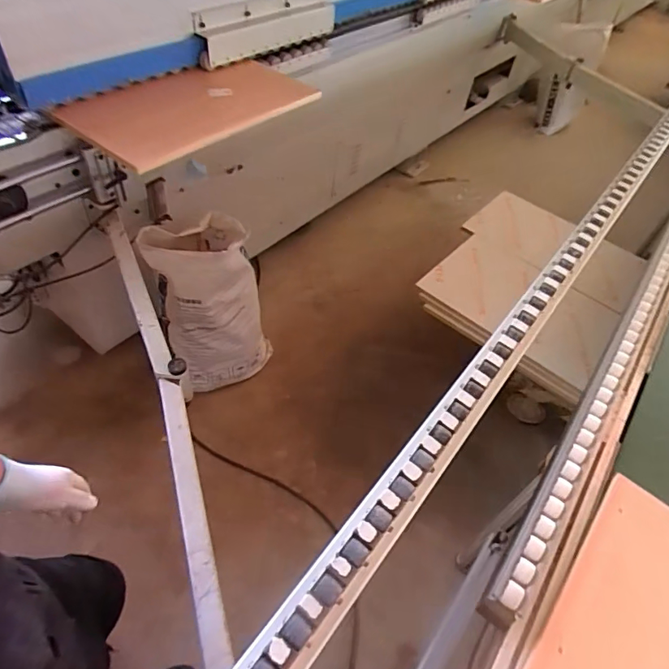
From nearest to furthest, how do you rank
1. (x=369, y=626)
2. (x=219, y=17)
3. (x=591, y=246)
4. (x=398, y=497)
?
(x=398, y=497)
(x=591, y=246)
(x=219, y=17)
(x=369, y=626)

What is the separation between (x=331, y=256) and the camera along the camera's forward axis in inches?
84.14

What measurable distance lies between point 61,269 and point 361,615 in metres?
1.25

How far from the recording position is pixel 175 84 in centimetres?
117.4

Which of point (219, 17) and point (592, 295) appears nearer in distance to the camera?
point (219, 17)

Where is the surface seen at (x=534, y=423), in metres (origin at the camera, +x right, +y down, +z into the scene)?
(0.713, 0.317, 1.691)

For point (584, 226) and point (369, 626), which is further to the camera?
point (369, 626)

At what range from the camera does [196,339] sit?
146.0 cm

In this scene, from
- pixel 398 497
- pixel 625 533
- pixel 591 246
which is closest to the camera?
pixel 398 497

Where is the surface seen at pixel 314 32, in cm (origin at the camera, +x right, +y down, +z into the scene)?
(-5.9, -89.5, 140.5)

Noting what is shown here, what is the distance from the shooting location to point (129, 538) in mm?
1304

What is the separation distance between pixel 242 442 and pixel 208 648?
0.88 m

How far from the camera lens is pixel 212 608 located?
0.71 metres

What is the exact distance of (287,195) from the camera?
72.09 inches

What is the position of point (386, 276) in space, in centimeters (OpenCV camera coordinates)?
(23.7, -26.3, 214.9)

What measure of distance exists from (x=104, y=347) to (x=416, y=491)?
1.30m

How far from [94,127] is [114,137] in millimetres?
59

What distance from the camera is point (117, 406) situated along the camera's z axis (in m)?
1.58

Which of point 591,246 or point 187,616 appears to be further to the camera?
point 187,616

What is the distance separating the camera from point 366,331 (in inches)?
74.24

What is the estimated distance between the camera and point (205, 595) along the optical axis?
72.2 centimetres

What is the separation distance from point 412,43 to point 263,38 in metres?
0.91

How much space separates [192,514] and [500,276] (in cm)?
138.1
